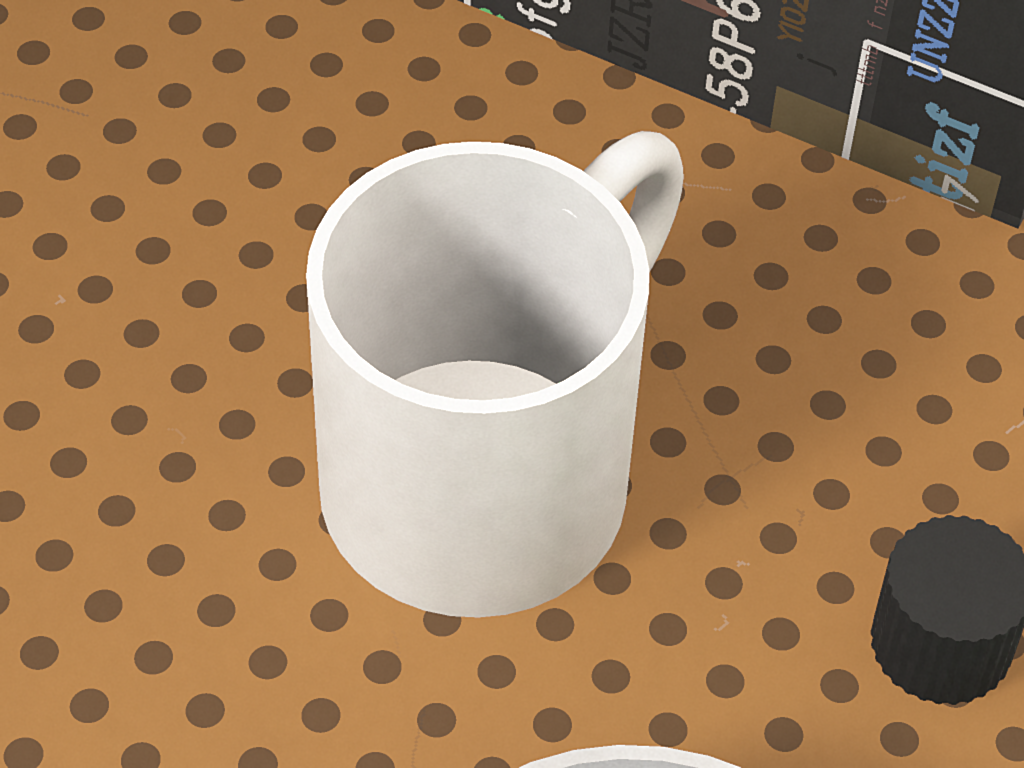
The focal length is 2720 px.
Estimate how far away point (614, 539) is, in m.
0.594
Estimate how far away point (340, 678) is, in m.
0.572
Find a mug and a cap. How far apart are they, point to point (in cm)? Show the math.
Mug: pixel (483, 322), depth ≈ 60.4 cm
Cap: pixel (950, 609), depth ≈ 55.5 cm
Gap across the image ≈ 11.3 cm
Depth gap = 60.4 - 55.5 = 4.9 cm
Distance = √(gap across the image² + depth gap²) = √(11.3² + 4.9²) = 12.3 cm
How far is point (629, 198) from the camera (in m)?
0.650
